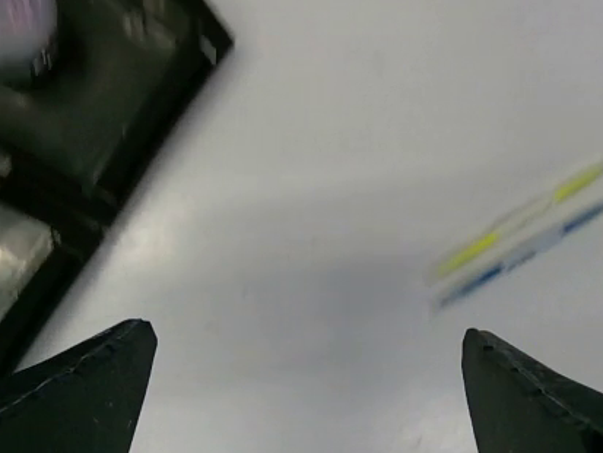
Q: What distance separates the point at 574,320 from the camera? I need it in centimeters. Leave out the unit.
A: 37.4
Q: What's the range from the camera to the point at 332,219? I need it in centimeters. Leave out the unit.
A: 34.6
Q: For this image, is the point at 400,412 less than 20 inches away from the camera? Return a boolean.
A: true
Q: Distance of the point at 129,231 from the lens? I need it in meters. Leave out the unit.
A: 0.324
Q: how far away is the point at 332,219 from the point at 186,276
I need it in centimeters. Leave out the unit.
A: 9.2
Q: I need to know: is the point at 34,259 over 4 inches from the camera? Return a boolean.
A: true
